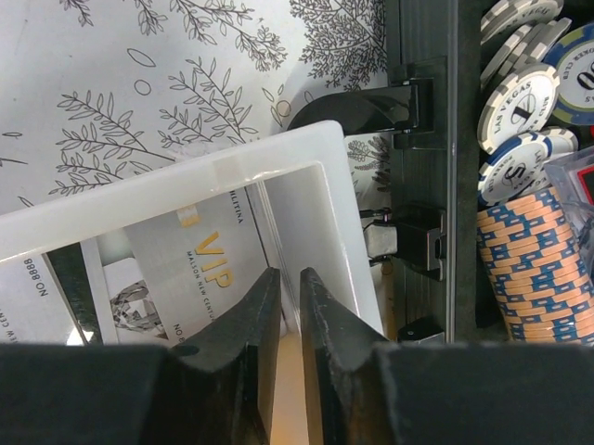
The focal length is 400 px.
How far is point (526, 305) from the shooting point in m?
0.176

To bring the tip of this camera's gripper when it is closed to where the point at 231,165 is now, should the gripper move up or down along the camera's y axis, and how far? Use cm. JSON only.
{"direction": "up", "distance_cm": 3.5}

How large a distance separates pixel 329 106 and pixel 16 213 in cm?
12.3

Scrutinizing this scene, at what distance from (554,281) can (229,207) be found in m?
0.143

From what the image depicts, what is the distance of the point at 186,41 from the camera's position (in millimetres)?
165

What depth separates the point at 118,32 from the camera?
155 mm

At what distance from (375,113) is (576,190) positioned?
4.16 inches

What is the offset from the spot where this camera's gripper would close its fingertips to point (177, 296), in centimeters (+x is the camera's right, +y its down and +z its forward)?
(-5.0, 1.3, 2.8)

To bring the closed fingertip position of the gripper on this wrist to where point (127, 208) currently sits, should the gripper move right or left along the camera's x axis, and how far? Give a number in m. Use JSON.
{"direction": "left", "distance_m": 0.037}

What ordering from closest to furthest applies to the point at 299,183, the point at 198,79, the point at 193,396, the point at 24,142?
the point at 193,396, the point at 299,183, the point at 24,142, the point at 198,79

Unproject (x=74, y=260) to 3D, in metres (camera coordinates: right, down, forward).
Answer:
(-0.088, 0.015, 0.157)

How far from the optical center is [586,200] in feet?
0.628

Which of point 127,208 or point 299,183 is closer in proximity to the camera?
point 127,208

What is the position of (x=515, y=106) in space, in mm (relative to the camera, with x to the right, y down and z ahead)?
(89, -47, 164)

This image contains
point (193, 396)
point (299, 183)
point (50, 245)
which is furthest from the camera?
point (299, 183)

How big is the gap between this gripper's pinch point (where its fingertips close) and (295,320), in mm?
49

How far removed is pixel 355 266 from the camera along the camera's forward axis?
124 mm

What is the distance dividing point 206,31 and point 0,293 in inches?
5.17

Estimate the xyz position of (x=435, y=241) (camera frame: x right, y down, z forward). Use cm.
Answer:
(6.0, 0.8, 17.5)

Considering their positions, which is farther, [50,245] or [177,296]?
[177,296]

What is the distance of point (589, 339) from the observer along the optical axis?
168 millimetres

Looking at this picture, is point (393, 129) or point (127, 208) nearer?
point (127, 208)

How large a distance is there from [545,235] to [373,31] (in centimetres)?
12.4

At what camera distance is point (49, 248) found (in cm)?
9.0

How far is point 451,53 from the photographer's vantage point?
15.7cm

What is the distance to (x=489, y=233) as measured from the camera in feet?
0.602
